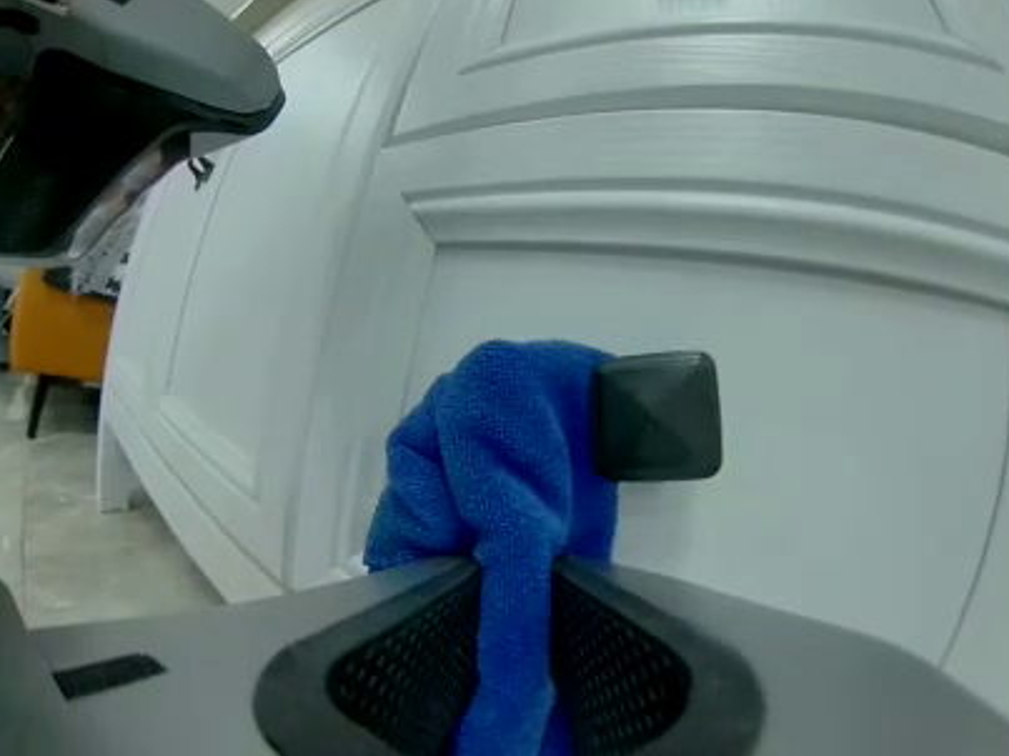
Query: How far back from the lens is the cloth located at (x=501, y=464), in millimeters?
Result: 98 millimeters.
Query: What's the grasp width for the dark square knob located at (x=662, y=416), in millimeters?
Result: 30 millimeters.
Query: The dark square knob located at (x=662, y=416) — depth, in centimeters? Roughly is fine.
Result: 8 centimeters.
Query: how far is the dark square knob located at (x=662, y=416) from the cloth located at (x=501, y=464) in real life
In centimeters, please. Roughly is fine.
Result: 4 centimeters.
